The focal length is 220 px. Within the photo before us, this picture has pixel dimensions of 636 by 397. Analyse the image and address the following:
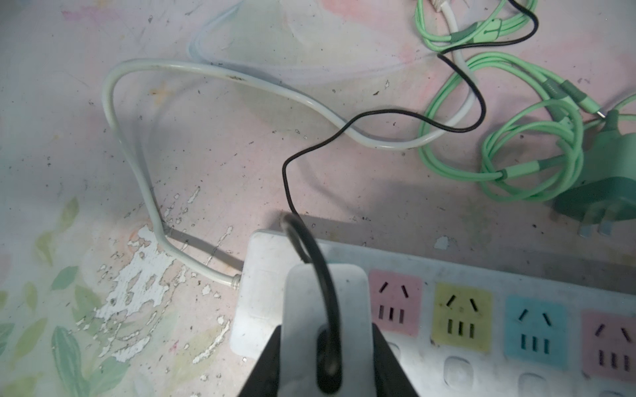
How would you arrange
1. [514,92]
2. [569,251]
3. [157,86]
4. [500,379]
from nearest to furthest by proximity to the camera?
[500,379]
[569,251]
[514,92]
[157,86]

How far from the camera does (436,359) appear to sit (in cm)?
11.6

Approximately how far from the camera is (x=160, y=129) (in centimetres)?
21.2

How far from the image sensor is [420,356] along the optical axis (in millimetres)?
117

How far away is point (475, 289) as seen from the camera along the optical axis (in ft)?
0.41

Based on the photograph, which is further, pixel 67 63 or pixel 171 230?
pixel 67 63

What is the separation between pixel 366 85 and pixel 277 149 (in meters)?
0.10

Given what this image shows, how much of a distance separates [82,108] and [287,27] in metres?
0.22

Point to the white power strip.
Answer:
[481,279]

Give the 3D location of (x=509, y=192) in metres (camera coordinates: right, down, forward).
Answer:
(0.134, -0.010, 0.161)

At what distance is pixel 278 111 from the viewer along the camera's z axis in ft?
0.67

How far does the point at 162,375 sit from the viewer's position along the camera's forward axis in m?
0.18

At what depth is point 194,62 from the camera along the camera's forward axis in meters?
0.22

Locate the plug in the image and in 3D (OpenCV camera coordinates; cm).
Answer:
(354, 309), at (1.1, 3.4, 7.9)

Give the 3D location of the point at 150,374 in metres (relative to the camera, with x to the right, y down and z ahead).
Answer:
(-0.138, 0.124, 0.178)

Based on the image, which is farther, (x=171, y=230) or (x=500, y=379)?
(x=171, y=230)

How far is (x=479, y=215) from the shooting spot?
0.577 feet

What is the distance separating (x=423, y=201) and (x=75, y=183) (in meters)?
0.32

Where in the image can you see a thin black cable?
(379,111)

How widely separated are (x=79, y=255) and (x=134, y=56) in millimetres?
188
